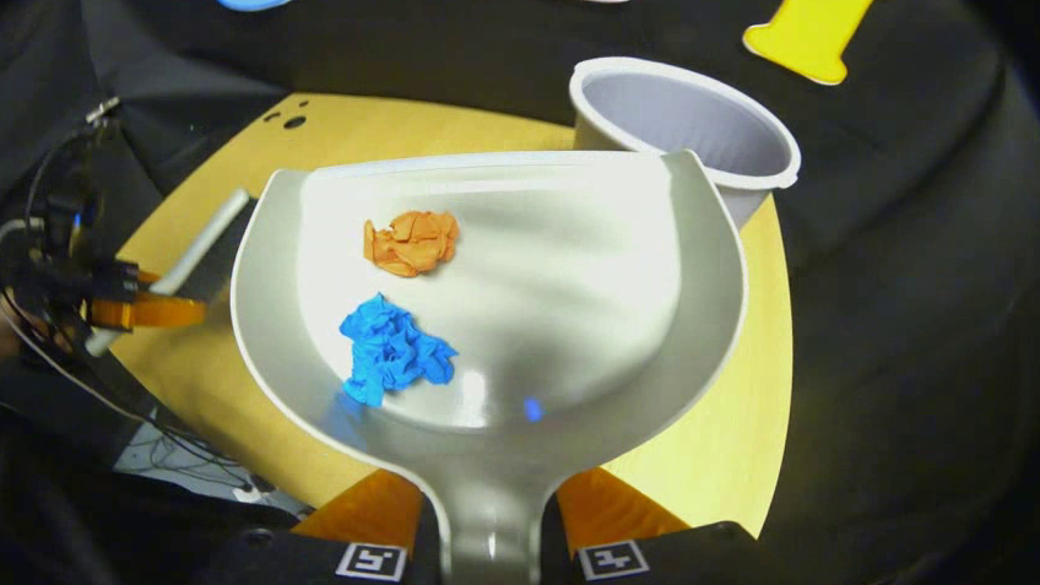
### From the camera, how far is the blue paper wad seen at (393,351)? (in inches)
About 6.2in.

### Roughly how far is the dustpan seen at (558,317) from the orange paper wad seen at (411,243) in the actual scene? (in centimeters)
7.5cm or so.

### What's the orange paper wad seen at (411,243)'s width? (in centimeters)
Something like 4.3cm.

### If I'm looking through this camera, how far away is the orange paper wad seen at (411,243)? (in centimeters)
Approximately 17.5cm.

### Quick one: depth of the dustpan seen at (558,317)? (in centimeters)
It's about 16.5cm away.

